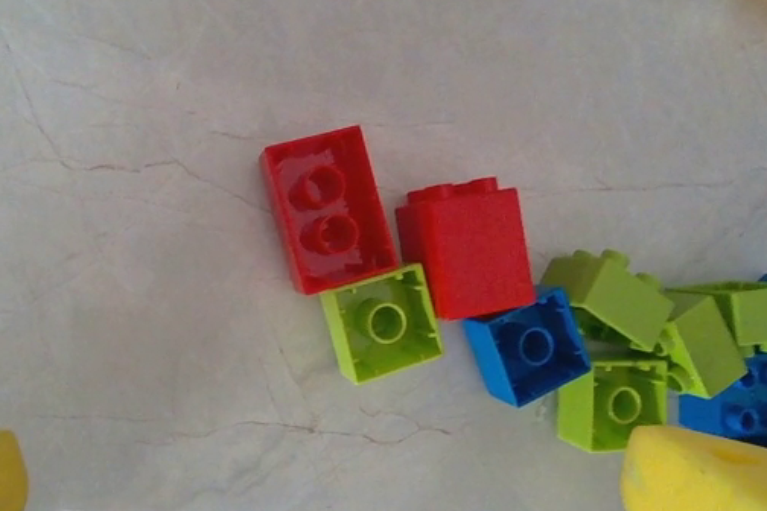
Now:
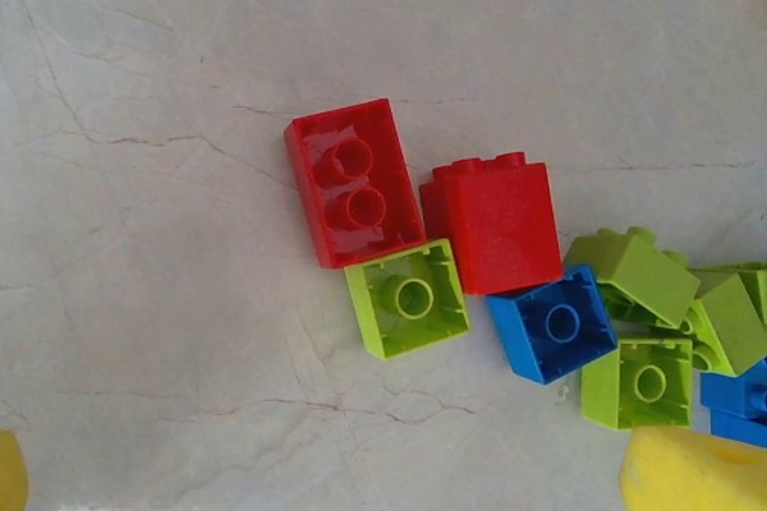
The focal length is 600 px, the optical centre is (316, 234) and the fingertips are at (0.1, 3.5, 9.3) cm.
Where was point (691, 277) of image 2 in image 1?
[665, 300]
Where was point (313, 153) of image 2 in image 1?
[287, 179]
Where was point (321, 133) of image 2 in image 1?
[295, 159]
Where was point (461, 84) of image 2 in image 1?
[438, 107]
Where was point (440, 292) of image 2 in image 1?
[414, 316]
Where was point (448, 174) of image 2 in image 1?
[421, 199]
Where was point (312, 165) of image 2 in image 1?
[286, 190]
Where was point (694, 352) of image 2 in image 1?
[669, 373]
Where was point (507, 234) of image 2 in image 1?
[479, 259]
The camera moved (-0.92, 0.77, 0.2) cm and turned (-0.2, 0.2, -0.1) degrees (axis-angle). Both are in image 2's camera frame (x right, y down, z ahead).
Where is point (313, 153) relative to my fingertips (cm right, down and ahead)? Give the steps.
In image 1: (287, 179)
Lens distortion: small
Corrected for the turn = (287, 179) rotated by (0.2, -0.2, 0.1) degrees = (285, 177)
Disparity in x = 285 - 313 = -28 px
Pixels from centre = 285 - 316 = -31 px
Depth = (focal length * move right - pixels from centre * move ahead) / disparity = (600 * (-0.92) - (-31) * 0.2) / (-28) = (-552 - (-6.2)) / (-28) = -545.8 / (-28) = 19.5 cm
Right of the camera = (x - centre x) * depth / focal length = (313 - 316) * 19.5 / 600 = -0.1 cm
Down from the camera = (y - centre y) * depth / focal length = (153 - 234) * 19.5 / 600 = -2.6 cm
Offset = (right, down, depth) - fingertips = (-0.1, -2.6, 19.5) - (0.1, 3.5, 9.3) = (-0.2, -6.1, 10.2) cm
If I closed now, would that point be between the fingertips? no
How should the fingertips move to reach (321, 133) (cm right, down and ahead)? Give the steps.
In image 1: (295, 159)
Lens distortion: small
Corrected for the turn = (295, 159) rotated by (0.2, -0.2, 0.1) degrees = (293, 157)
Disparity in x = 293 - 321 = -28 px
Pixels from centre = 293 - 316 = -23 px
Depth = (focal length * move right - pixels from centre * move ahead) / disparity = (600 * (-0.92) - (-23) * 0.2) / (-28) = (-552 - (-4.6)) / (-28) = -547.4 / (-28) = 19.6 cm
Right of the camera = (x - centre x) * depth / focal length = (321 - 316) * 19.6 / 600 = 0.2 cm
Down from the camera = (y - centre y) * depth / focal length = (133 - 234) * 19.6 / 600 = -3.3 cm
Offset = (right, down, depth) - fingertips = (0.2, -3.3, 19.6) - (0.1, 3.5, 9.3) = (0.1, -6.8, 10.3) cm
If I closed now, would that point be between the fingertips? no
